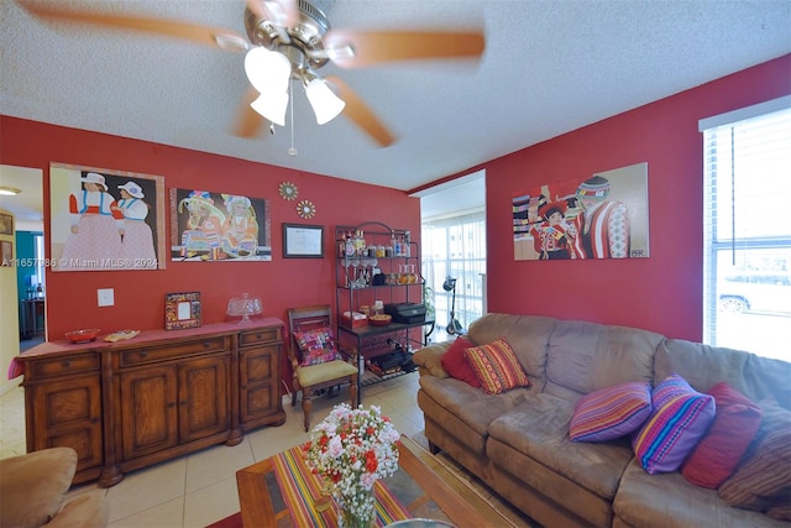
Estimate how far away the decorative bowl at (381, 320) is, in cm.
306.6
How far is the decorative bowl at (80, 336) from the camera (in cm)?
190.7
